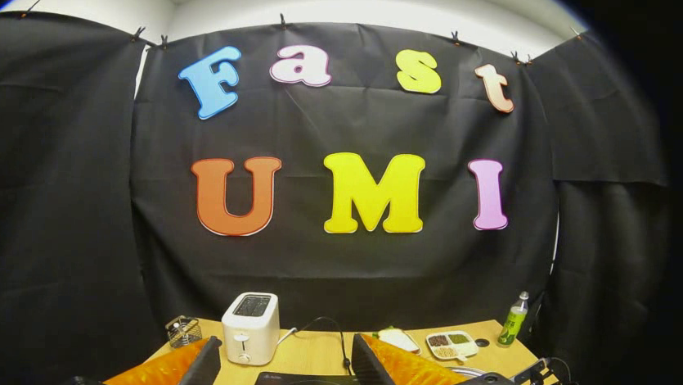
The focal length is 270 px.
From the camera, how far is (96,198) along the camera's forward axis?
0.540 metres

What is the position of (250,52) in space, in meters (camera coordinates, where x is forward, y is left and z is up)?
(0.822, 0.303, 0.623)

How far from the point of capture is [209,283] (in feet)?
2.454

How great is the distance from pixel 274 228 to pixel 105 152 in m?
0.648

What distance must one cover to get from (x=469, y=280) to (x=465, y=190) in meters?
0.365

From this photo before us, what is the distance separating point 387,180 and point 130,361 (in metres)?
1.184

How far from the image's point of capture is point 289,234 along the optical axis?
2.630 ft

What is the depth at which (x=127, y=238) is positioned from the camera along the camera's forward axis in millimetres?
641

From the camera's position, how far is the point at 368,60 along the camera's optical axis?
86.4cm

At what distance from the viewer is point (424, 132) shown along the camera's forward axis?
2.830ft

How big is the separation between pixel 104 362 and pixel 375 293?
100.9 cm

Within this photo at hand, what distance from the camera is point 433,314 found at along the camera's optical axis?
2.697ft

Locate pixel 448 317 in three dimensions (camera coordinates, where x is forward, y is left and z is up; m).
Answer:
(0.826, -0.431, -0.503)

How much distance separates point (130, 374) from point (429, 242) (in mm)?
876

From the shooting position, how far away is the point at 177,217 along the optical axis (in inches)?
29.62

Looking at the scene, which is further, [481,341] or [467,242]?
[467,242]

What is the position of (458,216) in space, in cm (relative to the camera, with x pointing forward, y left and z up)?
(84.6, -41.1, -8.0)

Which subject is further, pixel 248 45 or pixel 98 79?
pixel 248 45

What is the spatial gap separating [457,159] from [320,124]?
48.9cm

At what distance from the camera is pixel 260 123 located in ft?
2.668
